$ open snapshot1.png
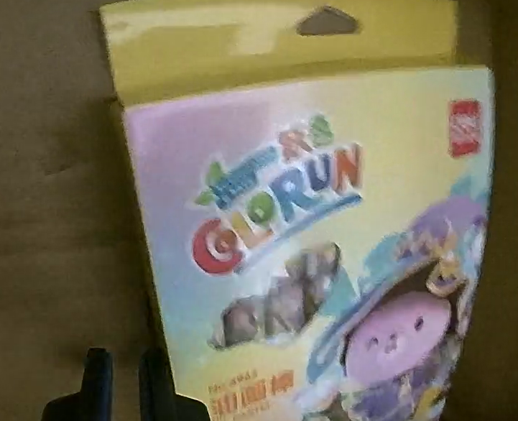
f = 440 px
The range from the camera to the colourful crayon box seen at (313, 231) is 126 millimetres.
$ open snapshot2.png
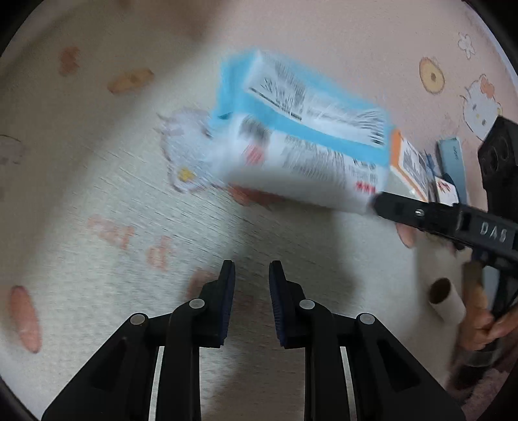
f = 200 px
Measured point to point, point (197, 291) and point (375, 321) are 102 millimetres apart.
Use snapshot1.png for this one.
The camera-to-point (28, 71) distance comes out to 96 millimetres.
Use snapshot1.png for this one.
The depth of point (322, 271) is 132 millimetres.
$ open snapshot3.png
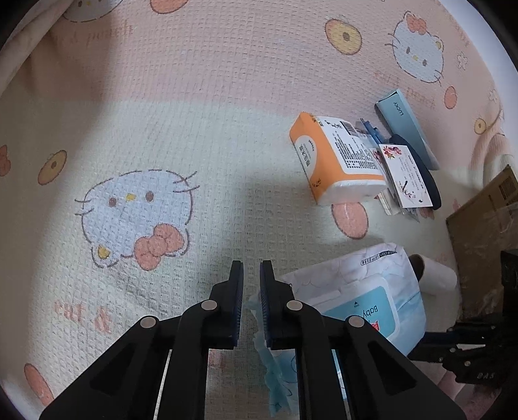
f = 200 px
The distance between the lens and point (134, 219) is 157 millimetres.
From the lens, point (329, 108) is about 276 millimetres away.
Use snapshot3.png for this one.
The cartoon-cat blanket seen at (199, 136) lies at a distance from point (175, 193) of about 82 millimetres.
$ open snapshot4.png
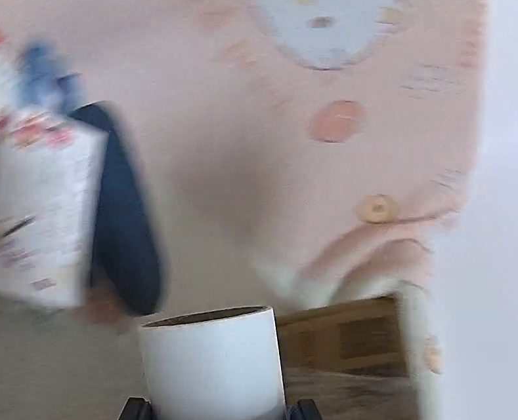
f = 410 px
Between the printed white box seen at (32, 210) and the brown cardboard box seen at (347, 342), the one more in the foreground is the printed white box.
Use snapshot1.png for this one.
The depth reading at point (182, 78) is 107 millimetres.
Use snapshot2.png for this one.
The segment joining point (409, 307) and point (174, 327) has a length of 227 millimetres.
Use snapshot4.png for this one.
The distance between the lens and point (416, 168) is 537 millimetres.
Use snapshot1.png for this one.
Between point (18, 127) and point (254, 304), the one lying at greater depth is point (254, 304).
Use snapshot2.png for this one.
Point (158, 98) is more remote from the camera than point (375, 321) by 98 millimetres.
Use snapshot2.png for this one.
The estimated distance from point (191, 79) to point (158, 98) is 51 millimetres.
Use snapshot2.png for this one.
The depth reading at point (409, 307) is 154 millimetres.
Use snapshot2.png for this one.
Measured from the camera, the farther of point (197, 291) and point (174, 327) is point (197, 291).
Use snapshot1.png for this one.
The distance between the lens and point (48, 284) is 115 millimetres.
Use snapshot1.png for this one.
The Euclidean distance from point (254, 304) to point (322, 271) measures 24 millimetres.
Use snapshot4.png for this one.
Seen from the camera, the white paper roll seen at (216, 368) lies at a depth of 100 millimetres.
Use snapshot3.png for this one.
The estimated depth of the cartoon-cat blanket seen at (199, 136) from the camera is 216 millimetres.
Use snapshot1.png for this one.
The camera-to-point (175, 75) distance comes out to 107 millimetres.
